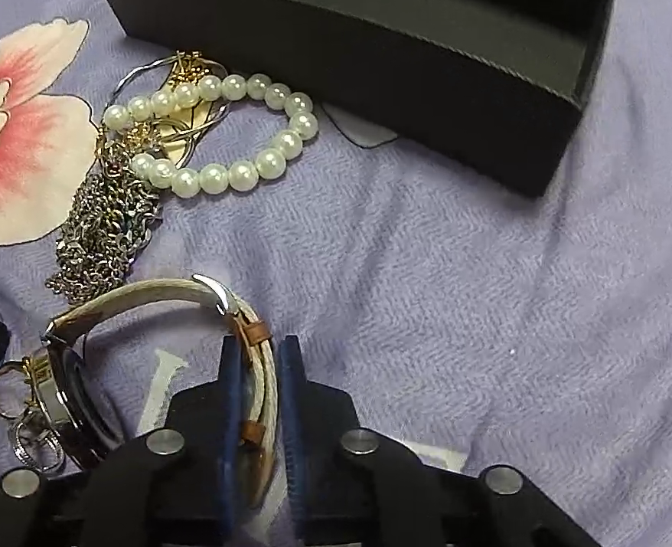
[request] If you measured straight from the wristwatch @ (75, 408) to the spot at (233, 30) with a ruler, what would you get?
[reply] 0.134 m
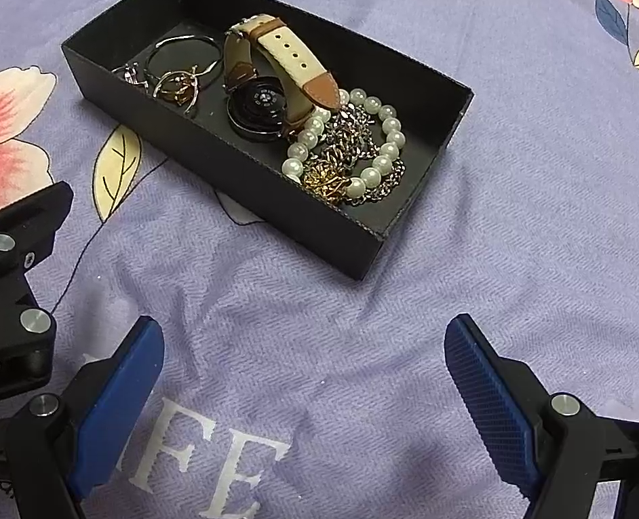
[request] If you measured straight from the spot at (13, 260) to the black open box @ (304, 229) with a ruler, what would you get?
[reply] 0.111 m
